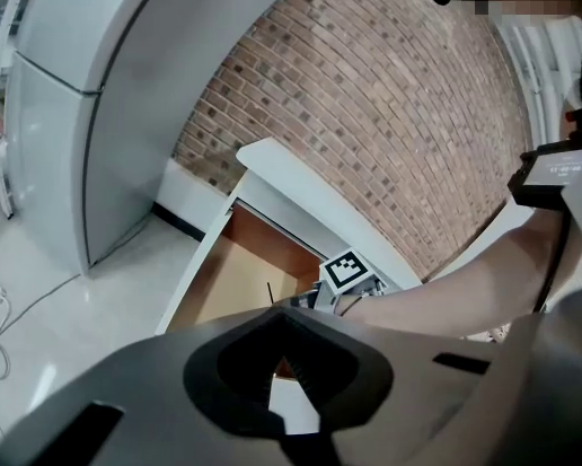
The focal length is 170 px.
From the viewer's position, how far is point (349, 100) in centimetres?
65.1

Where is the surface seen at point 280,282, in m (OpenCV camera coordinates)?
(-0.030, 0.143, 0.479)

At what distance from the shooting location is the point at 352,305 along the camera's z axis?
221 millimetres

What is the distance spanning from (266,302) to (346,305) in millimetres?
252

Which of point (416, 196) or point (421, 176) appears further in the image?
point (416, 196)

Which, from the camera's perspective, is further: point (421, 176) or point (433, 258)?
point (433, 258)

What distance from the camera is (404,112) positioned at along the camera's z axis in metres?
0.67

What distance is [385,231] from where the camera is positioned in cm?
107.7

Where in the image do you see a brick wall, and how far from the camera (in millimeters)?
(373,84), 601 millimeters

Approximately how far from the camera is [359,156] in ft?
2.64

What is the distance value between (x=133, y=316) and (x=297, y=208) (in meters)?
0.76

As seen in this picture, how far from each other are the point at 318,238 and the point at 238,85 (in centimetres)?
75.8

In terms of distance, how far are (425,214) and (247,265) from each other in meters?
1.22

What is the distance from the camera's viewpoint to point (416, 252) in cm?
121.1

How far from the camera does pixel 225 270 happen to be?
15.30 inches

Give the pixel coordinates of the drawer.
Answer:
[221, 281]

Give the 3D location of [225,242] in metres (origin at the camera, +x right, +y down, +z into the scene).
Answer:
(-0.171, 0.024, 0.425)

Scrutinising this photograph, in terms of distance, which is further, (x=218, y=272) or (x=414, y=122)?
(x=414, y=122)

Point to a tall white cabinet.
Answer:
[91, 84]

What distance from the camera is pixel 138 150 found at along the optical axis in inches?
16.38
